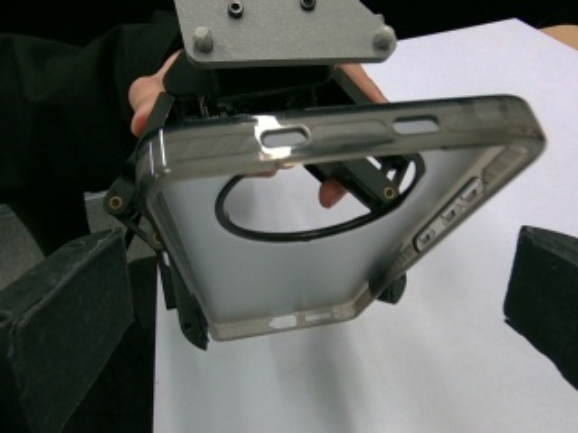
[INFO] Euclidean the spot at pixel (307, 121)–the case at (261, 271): 8 centimeters
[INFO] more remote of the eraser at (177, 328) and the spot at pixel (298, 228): Not in frame
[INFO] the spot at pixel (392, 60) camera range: 50 centimeters
